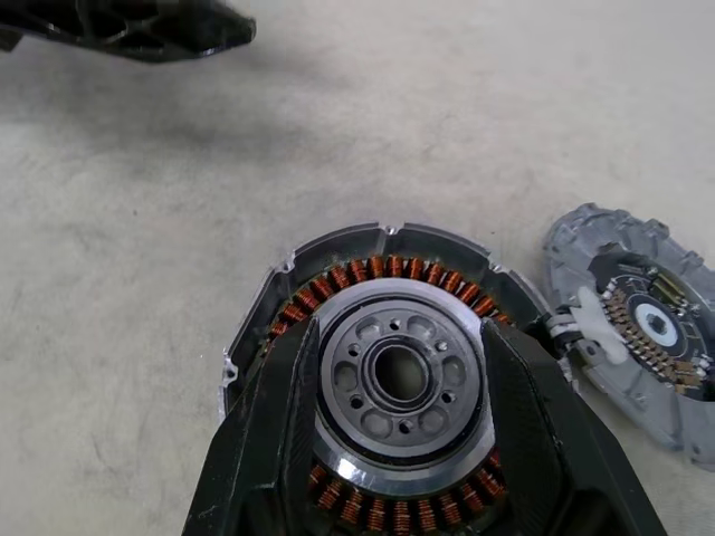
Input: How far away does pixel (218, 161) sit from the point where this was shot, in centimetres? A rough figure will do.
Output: 16
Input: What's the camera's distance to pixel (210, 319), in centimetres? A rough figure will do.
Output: 13
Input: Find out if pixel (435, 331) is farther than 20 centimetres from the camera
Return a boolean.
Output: false
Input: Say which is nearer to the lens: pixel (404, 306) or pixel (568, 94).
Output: pixel (404, 306)
